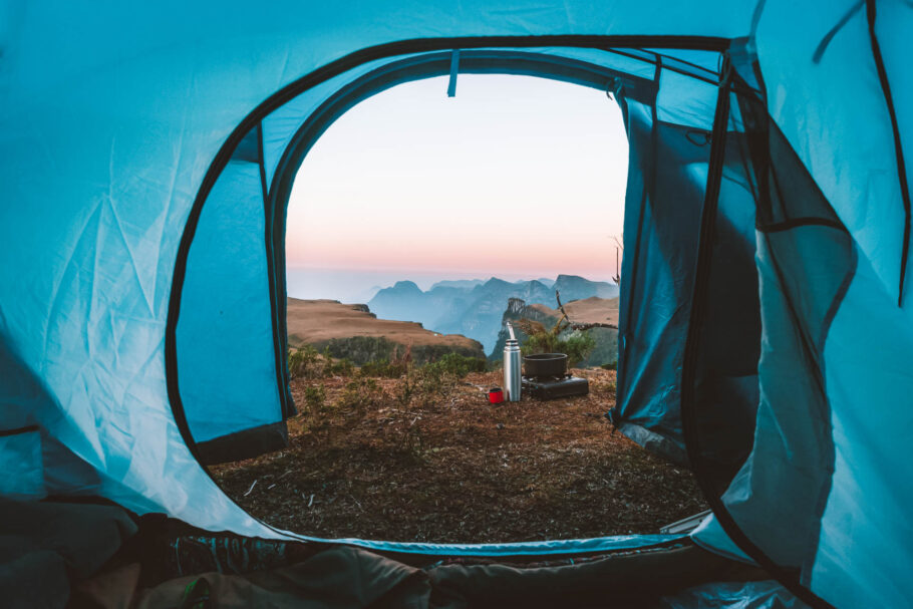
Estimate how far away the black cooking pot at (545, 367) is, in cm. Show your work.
Edges: (523, 365), (567, 365)
Physical size ≈ 36.8 cm
Apparent size = 567 - 523 = 44 px
Focal length ≈ 480 px
Depth = focal length · physical size / apparent size = 480 · 36.8 / 44 = 401.5 cm
